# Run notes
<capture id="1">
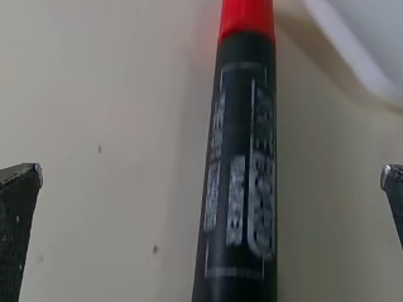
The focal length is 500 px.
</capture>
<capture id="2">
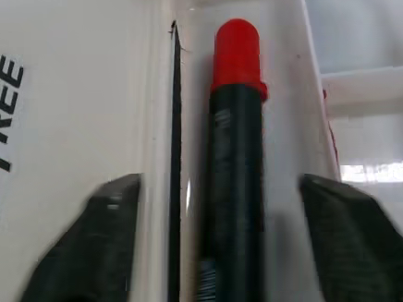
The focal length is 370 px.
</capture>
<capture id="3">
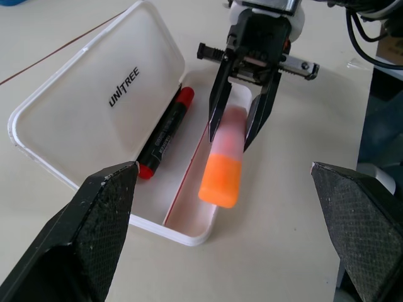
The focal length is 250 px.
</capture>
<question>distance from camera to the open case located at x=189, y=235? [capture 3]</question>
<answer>20.8 cm.</answer>
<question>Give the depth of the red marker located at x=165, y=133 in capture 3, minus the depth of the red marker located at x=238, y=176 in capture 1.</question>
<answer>11.3 cm.</answer>
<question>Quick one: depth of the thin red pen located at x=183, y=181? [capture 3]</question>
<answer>23.4 cm.</answer>
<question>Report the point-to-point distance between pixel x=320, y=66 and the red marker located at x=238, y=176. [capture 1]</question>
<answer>6.1 cm.</answer>
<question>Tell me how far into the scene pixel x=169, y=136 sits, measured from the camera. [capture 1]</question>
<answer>14.6 cm.</answer>
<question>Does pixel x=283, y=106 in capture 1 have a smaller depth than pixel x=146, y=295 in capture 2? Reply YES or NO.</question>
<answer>NO.</answer>
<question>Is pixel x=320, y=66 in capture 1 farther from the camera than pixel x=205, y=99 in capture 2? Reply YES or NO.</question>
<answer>YES.</answer>
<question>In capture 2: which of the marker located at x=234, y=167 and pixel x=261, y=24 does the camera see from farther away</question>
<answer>Pixel x=261, y=24.</answer>
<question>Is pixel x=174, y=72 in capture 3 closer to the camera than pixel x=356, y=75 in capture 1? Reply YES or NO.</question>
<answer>NO.</answer>
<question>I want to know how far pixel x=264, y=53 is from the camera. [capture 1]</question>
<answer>15.2 cm.</answer>
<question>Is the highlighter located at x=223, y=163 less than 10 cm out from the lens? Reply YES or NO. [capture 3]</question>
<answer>NO.</answer>
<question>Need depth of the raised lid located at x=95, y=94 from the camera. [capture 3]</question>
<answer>19.9 cm.</answer>
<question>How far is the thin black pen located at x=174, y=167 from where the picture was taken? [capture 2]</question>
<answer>11.7 cm.</answer>
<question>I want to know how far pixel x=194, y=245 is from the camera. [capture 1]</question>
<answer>13.0 cm.</answer>
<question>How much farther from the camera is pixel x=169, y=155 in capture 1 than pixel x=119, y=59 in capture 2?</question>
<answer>2.5 cm.</answer>
